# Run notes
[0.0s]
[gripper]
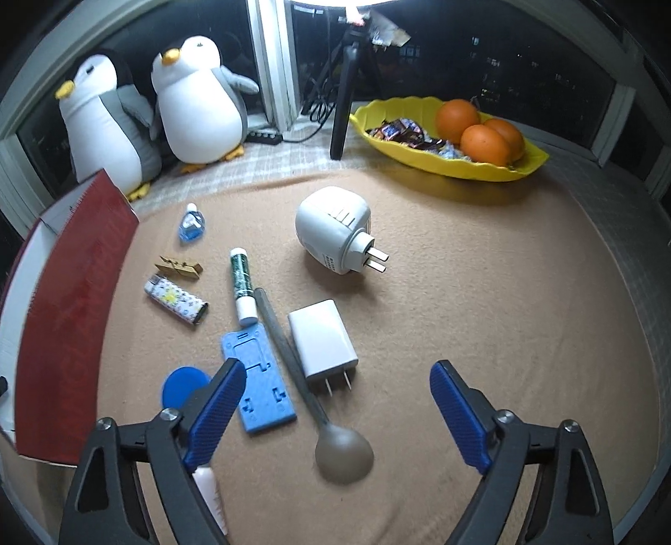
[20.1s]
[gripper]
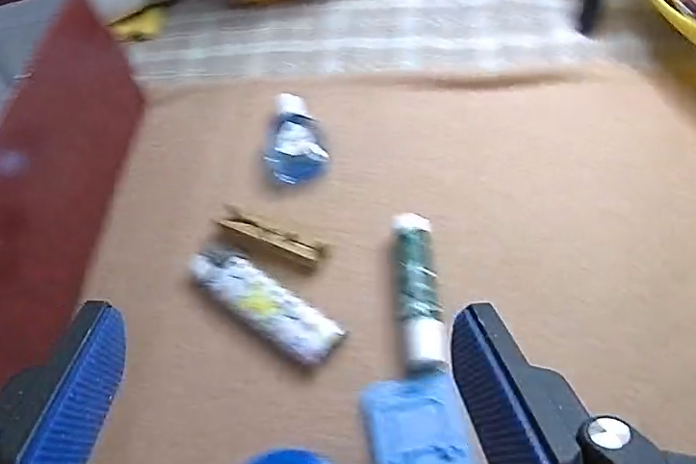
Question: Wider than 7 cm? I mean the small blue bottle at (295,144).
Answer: No.

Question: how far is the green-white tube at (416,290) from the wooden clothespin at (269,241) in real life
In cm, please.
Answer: 7.5 cm.

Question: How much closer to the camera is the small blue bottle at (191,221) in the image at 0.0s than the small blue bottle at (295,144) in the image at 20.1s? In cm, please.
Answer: 7.3 cm.

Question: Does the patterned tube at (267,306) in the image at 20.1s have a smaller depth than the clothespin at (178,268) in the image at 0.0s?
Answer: No.

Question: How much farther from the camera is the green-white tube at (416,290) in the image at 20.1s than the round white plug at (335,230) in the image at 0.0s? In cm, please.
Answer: 6.9 cm.

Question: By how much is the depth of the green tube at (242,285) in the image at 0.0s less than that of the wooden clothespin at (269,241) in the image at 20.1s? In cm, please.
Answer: 8.6 cm.

